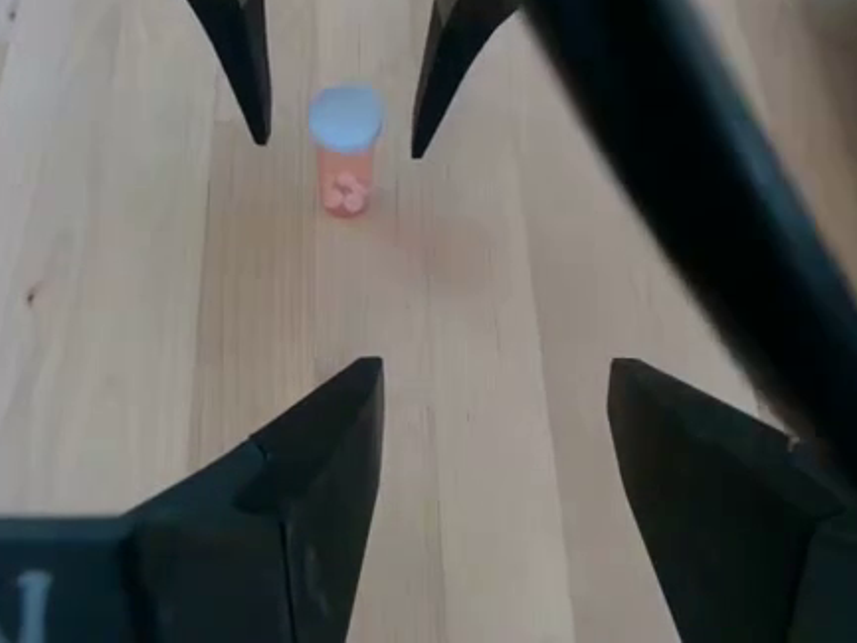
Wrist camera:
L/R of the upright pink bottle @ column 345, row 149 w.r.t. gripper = left
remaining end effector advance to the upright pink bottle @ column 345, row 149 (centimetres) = 14
